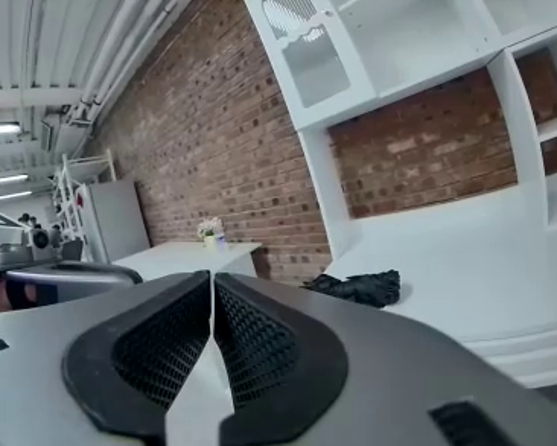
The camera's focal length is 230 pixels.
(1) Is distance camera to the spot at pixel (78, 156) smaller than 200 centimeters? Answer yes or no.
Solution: No
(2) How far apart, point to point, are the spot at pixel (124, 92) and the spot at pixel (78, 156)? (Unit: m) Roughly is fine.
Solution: 2.47 meters or so.
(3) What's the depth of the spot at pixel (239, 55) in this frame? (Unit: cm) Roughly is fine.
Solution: Maybe 109 centimeters.
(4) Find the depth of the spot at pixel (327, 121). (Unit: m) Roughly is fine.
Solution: Close to 0.80 meters.
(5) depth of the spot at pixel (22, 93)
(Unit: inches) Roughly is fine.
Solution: Estimated at 49 inches.
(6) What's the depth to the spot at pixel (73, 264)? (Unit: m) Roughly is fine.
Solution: Roughly 0.17 meters from the viewpoint.
